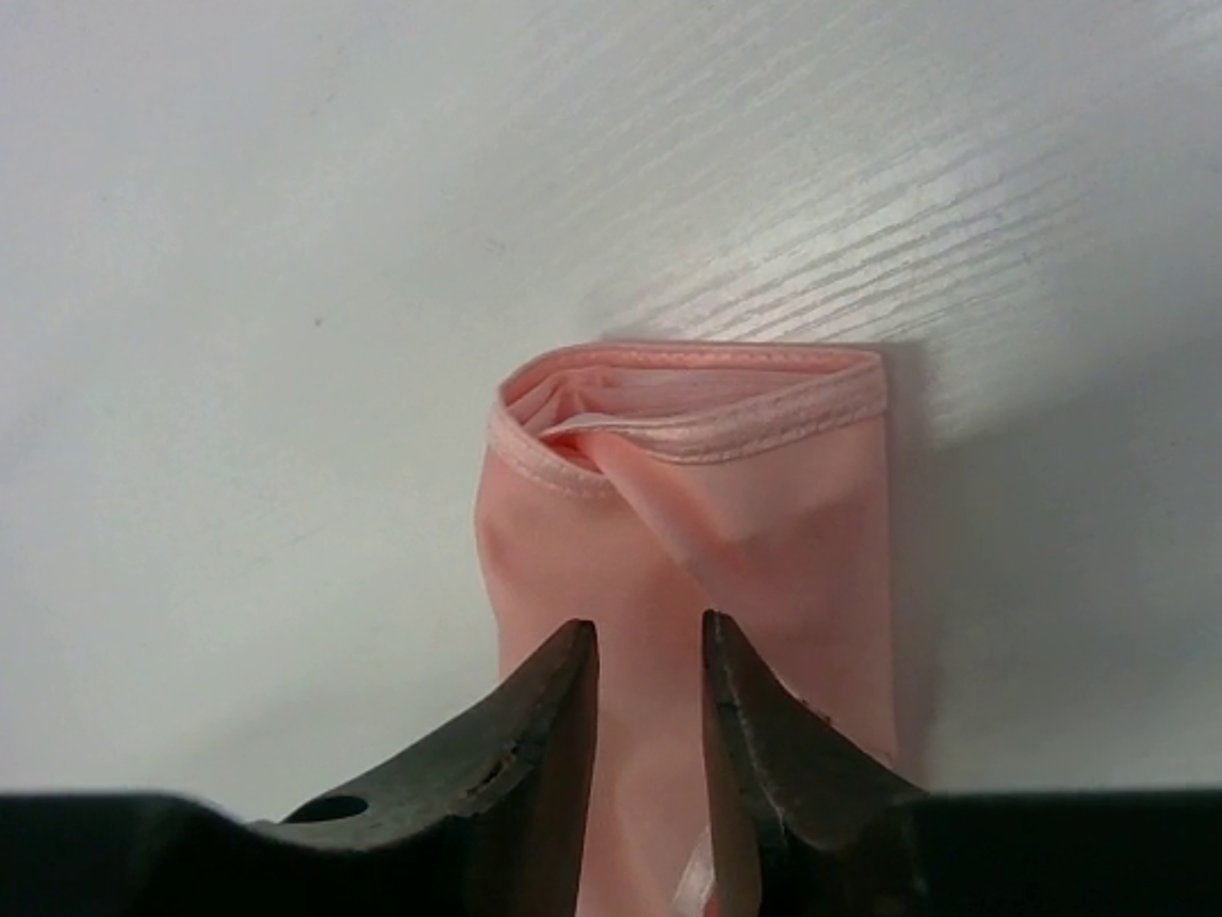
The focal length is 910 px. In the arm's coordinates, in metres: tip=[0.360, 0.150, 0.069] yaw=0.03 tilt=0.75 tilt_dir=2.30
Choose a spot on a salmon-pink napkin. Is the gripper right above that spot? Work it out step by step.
Salmon-pink napkin: at (666, 482)
Spot straight below the gripper: (714, 591)
Gap right in the picture ≈ -0.009 m
Gap up in the picture ≈ 0.020 m
Picture right, in the arm's axes = (cos(yaw), sin(yaw)) = (cos(0.03), sin(0.03)) = (1.000, 0.030)
Picture up, in the arm's axes = (-sin(yaw), cos(yaw)) = (-0.030, 1.000)
Move = gap right * picture right + gap up * picture up = -0.009 * (1.000, 0.030) + 0.020 * (-0.030, 1.000) = (-0.010, 0.020) m
Goal = tip + move = (0.360, 0.150) + (-0.010, 0.020) = (0.350, 0.170) m
Length of the move = sqrt((-0.010)^2 + 0.020^2) = 0.022 m
Lined up (within 0.02 m)? 0.022 >= 0.02, so no
